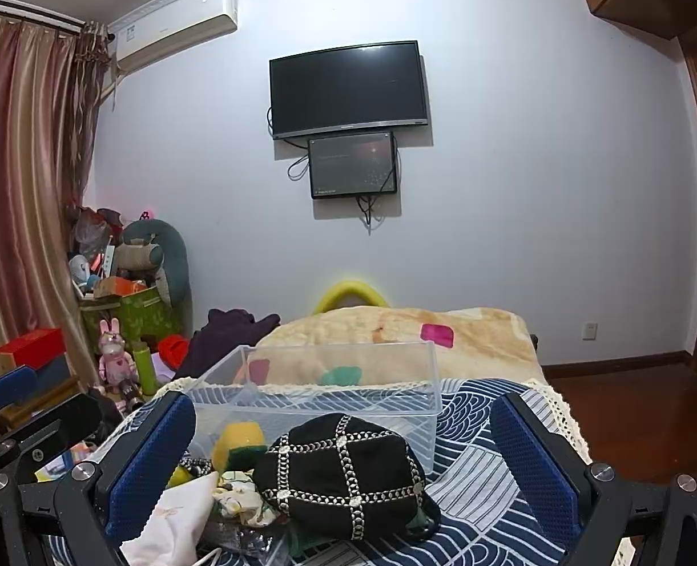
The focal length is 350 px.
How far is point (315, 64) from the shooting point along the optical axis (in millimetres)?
1448

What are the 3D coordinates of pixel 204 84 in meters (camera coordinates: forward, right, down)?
(1.610, -0.782, -1.103)

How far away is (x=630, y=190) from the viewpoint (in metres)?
1.36

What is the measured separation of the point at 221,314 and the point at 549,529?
1069mm

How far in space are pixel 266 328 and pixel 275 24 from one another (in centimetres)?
159.4

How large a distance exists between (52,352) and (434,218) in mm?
1652

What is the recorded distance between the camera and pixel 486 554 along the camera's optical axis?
177 mm

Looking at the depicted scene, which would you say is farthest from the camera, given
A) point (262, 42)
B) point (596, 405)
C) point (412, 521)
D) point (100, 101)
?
point (100, 101)

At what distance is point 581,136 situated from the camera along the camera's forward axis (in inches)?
53.62

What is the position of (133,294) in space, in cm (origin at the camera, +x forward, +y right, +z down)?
(147.0, -102.4, 4.5)

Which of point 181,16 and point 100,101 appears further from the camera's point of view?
point 100,101

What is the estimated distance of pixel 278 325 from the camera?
106.2 centimetres

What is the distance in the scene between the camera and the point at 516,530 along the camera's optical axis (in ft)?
0.62

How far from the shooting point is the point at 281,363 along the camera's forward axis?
44.9 cm

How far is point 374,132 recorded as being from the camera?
1477 mm

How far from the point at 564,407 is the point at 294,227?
1.52m

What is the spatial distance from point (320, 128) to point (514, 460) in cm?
162.9

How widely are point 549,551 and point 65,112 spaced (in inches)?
100.68

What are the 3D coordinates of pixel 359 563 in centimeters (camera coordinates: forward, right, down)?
(18.6, 0.9, 19.2)

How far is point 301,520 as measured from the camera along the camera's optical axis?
18.7 cm

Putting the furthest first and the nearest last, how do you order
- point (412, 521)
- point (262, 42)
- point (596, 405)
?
point (262, 42)
point (596, 405)
point (412, 521)

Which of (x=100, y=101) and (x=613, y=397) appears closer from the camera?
(x=613, y=397)

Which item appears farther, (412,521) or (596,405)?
(596,405)
